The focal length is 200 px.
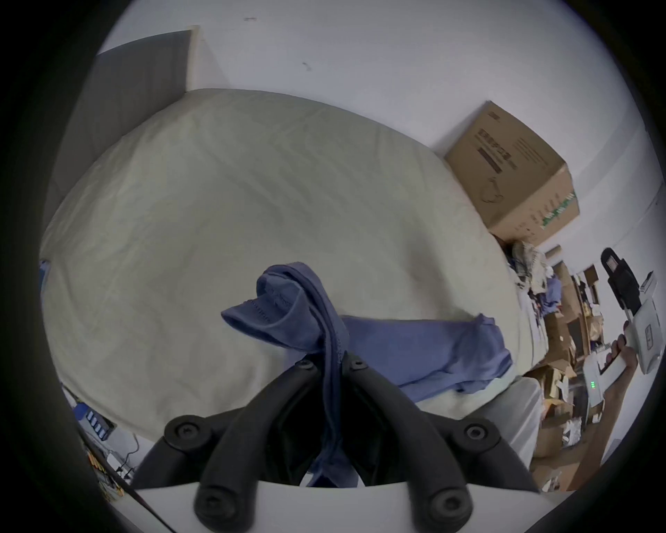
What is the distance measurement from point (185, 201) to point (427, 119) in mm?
1161

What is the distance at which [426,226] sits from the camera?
0.477 metres

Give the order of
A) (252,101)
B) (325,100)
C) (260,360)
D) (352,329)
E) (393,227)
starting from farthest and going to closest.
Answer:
(325,100) → (252,101) → (393,227) → (352,329) → (260,360)

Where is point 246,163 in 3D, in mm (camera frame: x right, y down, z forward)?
(-190, -228, 366)

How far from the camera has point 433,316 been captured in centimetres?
34.3

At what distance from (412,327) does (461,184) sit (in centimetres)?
94.2

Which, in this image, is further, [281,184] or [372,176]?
[372,176]

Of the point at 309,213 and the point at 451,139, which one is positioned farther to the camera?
the point at 451,139

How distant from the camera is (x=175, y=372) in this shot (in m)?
0.166

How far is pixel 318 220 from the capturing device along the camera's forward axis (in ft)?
1.160

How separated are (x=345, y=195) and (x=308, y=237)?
6.04 inches

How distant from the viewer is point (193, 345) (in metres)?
0.193

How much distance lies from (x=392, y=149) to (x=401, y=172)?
0.554 feet

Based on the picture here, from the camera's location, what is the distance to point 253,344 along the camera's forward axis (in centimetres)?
22.3

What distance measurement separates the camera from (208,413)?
0.160m

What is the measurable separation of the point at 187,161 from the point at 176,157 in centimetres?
4.5

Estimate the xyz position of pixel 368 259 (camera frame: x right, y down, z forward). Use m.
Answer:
(0.064, -0.014, 0.352)

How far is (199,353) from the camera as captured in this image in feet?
0.627

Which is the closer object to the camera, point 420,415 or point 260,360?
point 420,415

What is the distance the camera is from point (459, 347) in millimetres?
298

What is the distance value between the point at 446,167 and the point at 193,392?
1.241m

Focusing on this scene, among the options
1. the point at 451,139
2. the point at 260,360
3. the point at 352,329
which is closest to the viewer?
the point at 260,360

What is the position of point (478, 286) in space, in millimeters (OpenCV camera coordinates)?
(405, 55, 452)
